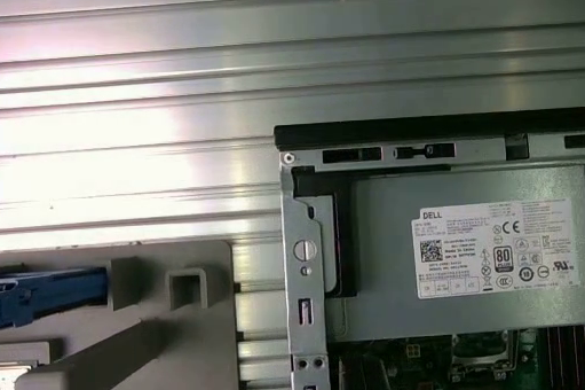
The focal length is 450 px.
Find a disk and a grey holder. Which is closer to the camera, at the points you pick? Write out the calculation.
Disk: at (24, 299), depth ≈ 24.3 cm
Grey holder: at (140, 364), depth ≈ 33.5 cm
Depths: 24.3 < 33.5
Closer to the camera: disk
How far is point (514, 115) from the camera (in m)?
0.21
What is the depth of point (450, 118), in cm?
20.8
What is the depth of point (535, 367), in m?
0.35
